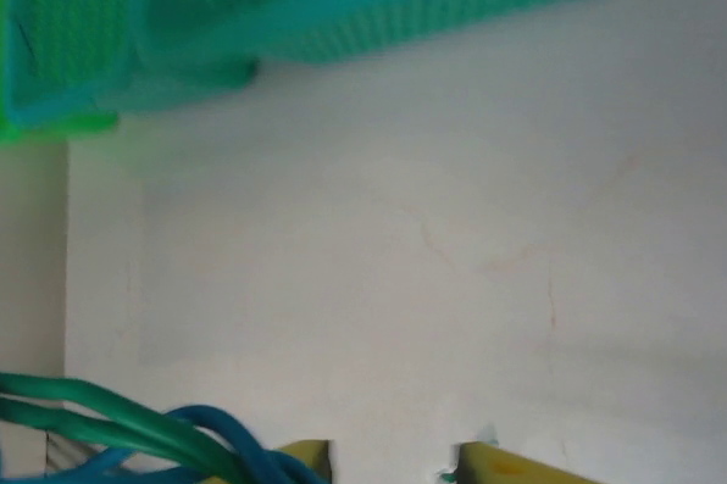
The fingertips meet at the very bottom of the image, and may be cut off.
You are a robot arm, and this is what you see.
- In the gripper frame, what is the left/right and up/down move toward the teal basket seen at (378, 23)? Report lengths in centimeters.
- Move the gripper 0.7 centimeters left and 8.4 centimeters up.
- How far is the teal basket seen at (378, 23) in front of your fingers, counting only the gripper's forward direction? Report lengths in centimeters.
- I'd say 18.4 centimeters.
